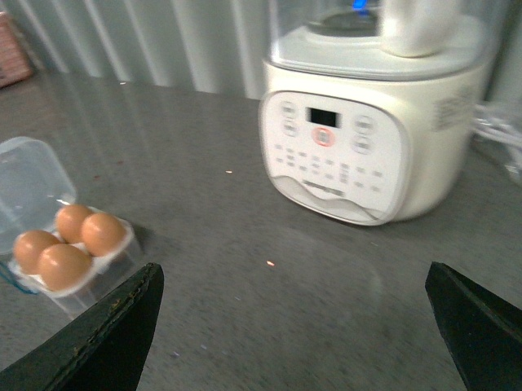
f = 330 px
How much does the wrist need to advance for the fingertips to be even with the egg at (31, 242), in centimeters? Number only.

17.8

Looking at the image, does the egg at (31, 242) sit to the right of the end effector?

No

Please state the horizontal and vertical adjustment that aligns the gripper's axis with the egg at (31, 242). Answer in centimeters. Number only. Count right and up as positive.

(-23.7, -12.7)

